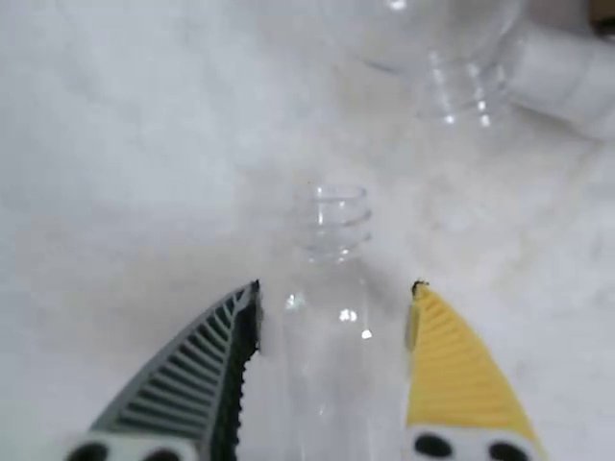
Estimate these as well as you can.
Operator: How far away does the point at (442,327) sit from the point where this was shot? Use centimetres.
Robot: 10.6
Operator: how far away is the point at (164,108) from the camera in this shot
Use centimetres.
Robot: 12.0
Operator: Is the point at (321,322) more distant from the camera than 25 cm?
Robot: no
